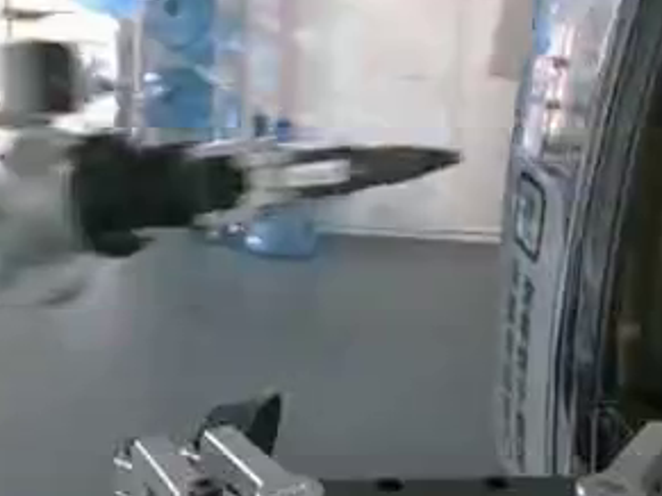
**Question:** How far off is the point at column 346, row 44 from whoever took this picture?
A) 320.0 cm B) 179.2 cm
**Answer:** A

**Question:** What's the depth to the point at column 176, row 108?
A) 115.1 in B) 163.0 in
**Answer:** A

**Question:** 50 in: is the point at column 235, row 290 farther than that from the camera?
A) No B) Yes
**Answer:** B

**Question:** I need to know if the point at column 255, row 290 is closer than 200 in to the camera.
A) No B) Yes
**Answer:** B

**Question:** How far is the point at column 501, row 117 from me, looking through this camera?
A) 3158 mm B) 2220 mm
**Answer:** A

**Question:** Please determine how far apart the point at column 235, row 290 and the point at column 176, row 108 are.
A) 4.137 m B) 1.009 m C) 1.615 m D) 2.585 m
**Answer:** B

